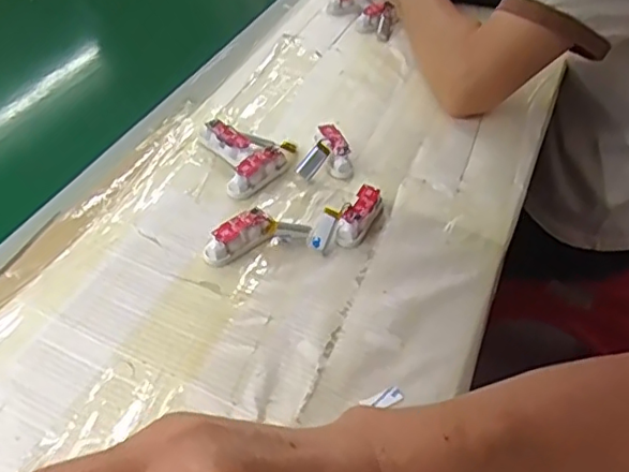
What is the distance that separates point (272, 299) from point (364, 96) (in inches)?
11.10

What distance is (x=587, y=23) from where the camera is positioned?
0.592 metres

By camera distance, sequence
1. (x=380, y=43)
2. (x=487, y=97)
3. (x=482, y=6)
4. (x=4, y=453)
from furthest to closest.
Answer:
(x=482, y=6)
(x=380, y=43)
(x=487, y=97)
(x=4, y=453)

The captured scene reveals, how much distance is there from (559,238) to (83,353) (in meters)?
0.619

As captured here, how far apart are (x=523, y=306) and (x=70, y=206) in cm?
64.5

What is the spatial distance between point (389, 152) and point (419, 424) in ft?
1.159

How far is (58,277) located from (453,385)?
0.924ft

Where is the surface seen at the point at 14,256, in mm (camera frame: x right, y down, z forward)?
(-218, 15, 475)

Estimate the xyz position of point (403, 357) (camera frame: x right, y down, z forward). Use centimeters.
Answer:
(5.9, 8.1, 43.8)

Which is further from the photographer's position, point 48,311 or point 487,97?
point 487,97

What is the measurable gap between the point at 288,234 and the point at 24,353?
19.8 centimetres

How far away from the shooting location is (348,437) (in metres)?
0.260

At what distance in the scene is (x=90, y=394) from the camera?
40.1cm

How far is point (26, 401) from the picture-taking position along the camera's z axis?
394 mm

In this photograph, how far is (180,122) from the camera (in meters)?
0.601

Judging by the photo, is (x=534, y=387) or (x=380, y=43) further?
(x=380, y=43)

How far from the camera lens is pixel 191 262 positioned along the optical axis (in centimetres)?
48.4

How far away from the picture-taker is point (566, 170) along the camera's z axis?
0.804m

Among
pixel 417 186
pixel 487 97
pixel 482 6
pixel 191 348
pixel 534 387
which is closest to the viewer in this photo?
pixel 534 387

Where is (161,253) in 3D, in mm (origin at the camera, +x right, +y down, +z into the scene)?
(-114, 13, 488)

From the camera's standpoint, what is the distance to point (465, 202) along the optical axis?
543mm

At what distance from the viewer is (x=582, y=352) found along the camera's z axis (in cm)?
93.1

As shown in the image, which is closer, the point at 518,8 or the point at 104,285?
the point at 104,285
